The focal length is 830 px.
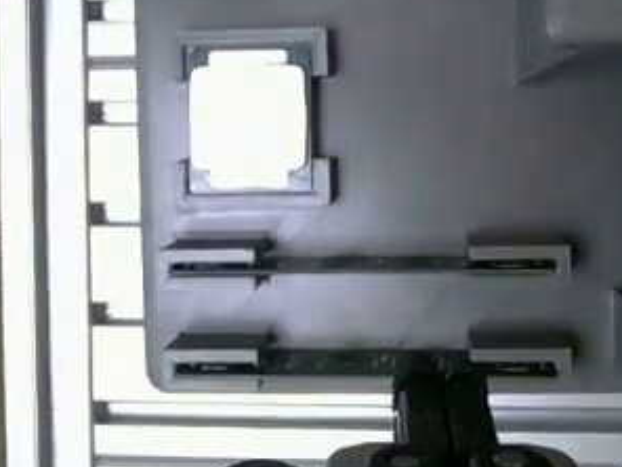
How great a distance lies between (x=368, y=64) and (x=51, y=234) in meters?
0.145

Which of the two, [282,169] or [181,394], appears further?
[181,394]

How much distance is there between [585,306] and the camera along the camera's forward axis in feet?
0.983

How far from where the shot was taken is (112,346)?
34.0cm

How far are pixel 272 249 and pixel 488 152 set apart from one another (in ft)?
0.290

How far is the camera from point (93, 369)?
0.343 meters

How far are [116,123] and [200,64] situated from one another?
1.99 inches

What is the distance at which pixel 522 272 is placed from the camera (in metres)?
0.280

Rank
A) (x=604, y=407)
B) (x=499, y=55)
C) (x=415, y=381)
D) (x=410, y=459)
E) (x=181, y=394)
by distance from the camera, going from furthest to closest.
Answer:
1. (x=181, y=394)
2. (x=604, y=407)
3. (x=499, y=55)
4. (x=415, y=381)
5. (x=410, y=459)

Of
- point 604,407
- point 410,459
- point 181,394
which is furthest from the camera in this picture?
point 181,394

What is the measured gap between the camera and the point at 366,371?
0.297 metres

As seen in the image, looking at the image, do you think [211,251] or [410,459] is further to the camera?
[211,251]

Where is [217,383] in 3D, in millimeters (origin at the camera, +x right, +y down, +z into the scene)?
(-32, 53, 302)

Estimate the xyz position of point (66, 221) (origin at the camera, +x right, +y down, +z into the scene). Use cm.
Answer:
(-9.6, -0.5, 33.7)

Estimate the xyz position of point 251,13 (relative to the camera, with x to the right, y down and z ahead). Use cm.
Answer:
(-2.2, -8.2, 30.6)

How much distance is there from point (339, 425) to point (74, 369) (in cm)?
10.8

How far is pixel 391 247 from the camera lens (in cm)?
30.9

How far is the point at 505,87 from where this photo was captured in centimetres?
29.5

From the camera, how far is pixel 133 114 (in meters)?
0.331

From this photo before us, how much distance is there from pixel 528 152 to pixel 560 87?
26 mm

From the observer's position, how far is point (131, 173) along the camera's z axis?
32.9 centimetres

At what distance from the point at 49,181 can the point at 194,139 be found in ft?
0.240

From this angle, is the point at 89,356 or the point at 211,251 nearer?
the point at 211,251
